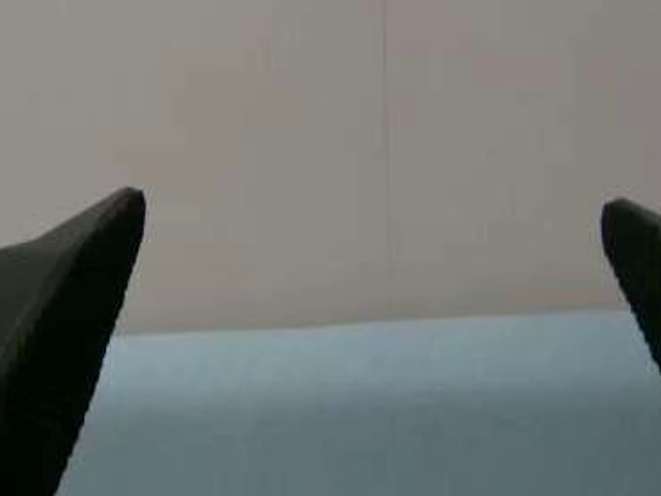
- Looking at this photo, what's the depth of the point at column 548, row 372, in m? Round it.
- Close to 0.59 m.
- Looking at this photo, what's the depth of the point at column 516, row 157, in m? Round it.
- Close to 0.64 m.
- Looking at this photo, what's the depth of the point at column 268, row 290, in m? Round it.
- Close to 0.67 m.
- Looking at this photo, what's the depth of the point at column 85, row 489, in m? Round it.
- Close to 0.61 m.
